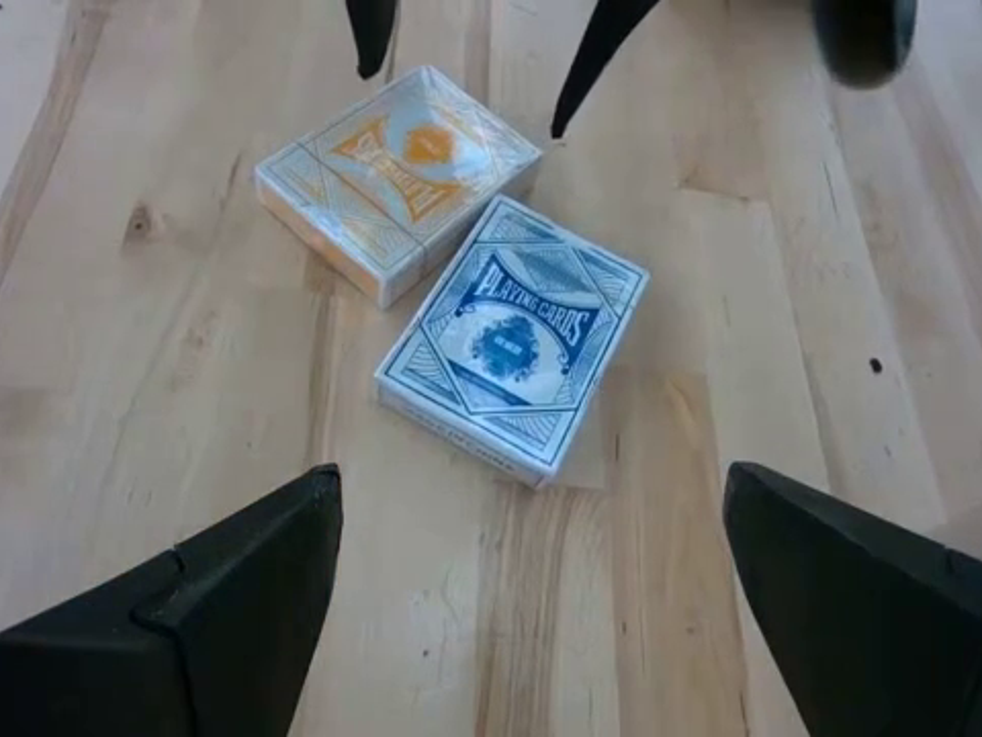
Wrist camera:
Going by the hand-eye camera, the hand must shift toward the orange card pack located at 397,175 up.
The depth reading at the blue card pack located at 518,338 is 22.5 centimeters.
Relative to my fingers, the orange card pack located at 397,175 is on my left.
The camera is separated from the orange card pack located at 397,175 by 24.6 centimeters.
